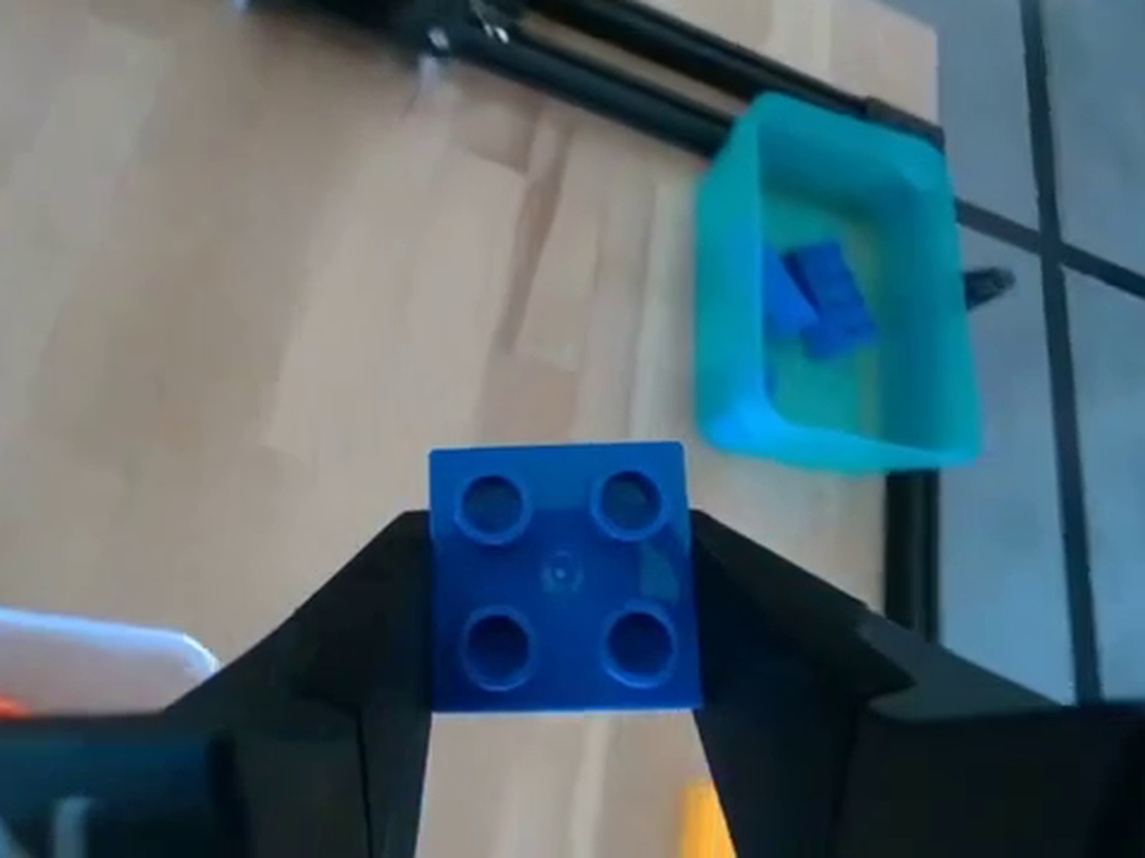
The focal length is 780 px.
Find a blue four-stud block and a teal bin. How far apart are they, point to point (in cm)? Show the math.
Blue four-stud block: at (843, 330), depth: about 43.0 cm
Teal bin: at (821, 177), depth: about 45.1 cm
Offset across the image: about 9.2 cm
Depth offset = 45.1 - 43.0 = 2.1 cm
Distance = sqrt(offset across the image^2 + depth offset^2) = sqrt(9.2^2 + 2.1^2) = 9.4 cm
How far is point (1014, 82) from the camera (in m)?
1.911
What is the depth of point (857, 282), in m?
0.466
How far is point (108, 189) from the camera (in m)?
0.356
